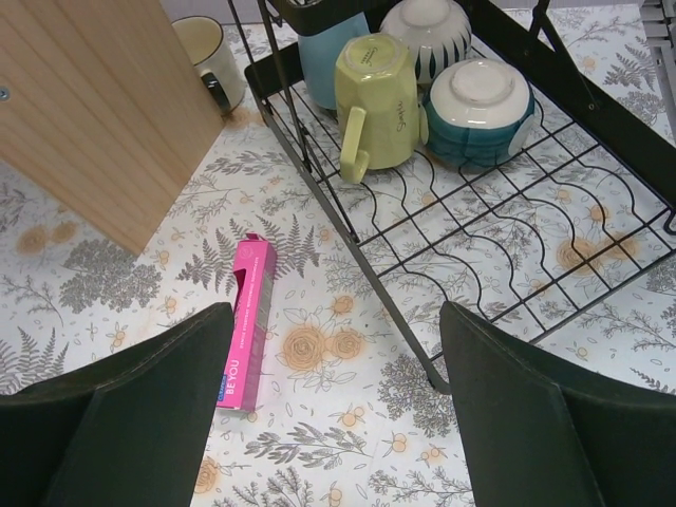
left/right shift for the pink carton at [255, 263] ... 7.9 cm to the left
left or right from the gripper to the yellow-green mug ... Right
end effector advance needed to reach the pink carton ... 17.1 cm
